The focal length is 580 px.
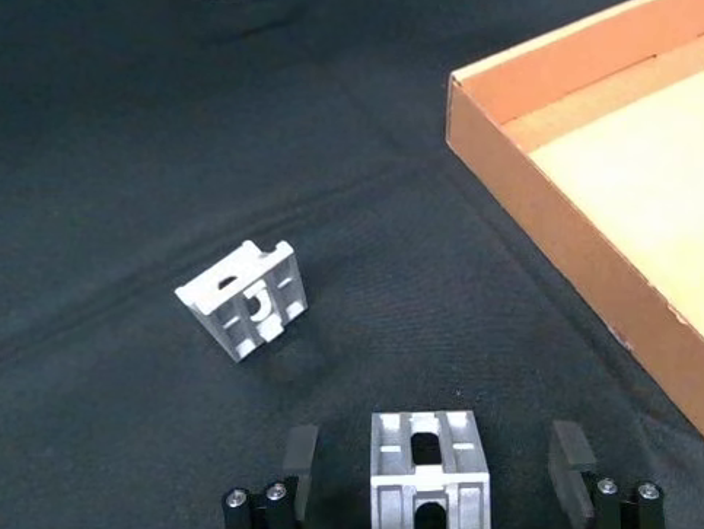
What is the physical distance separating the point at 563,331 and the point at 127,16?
294mm

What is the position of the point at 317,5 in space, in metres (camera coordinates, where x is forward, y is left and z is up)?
(0.331, 0.020, 0.152)

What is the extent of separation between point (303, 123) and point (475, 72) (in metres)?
0.088

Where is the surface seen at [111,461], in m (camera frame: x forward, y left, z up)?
(0.198, 0.080, -0.065)

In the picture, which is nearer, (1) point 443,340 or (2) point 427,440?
(2) point 427,440

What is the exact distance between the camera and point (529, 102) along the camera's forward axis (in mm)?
267

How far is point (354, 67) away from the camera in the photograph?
0.300 metres

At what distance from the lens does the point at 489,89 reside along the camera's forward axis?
0.805ft

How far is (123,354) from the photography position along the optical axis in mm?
219

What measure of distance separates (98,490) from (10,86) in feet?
0.723

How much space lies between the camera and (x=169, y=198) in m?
0.258

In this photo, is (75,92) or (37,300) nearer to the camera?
(37,300)

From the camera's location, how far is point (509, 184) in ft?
0.759

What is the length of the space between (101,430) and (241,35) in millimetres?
218

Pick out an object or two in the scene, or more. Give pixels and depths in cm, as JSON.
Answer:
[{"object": "angle iron", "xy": [427, 491], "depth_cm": 16.0}]

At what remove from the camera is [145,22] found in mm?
329

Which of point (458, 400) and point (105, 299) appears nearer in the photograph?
point (458, 400)

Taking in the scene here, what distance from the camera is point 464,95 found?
0.234 metres
